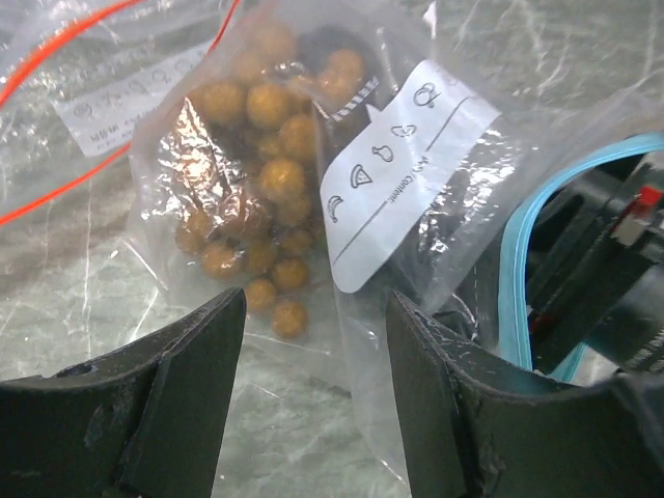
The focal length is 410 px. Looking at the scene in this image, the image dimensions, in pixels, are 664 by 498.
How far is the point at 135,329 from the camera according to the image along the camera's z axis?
0.234 m

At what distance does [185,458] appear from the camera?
0.095m

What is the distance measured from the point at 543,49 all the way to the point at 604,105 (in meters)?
0.069

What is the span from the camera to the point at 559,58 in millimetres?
334

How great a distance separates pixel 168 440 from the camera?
0.085 meters

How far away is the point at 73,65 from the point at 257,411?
0.248 m

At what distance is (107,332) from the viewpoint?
0.231 meters

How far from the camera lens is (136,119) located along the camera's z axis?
0.259 metres

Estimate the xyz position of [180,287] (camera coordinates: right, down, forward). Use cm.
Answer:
(-9.0, 2.2, 24.3)

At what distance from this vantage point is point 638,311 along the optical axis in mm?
148

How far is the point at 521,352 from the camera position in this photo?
0.488ft

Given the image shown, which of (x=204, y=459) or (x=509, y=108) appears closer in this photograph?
(x=204, y=459)

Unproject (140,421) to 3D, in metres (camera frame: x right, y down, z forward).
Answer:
(-0.035, 0.031, 0.074)

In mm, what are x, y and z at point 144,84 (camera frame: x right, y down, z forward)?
(-123, -110, 265)

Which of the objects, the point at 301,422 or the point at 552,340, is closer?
the point at 552,340

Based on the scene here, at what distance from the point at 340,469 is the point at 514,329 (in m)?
0.144

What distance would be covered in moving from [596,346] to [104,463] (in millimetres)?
178

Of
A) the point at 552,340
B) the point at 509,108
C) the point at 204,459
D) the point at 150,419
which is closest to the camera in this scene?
the point at 150,419

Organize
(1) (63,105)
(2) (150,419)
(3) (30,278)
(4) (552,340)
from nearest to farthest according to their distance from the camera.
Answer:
(2) (150,419)
(4) (552,340)
(3) (30,278)
(1) (63,105)

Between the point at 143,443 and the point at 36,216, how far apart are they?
0.726ft

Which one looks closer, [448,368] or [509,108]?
[448,368]

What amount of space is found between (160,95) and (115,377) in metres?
0.244

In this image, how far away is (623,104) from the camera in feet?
1.099
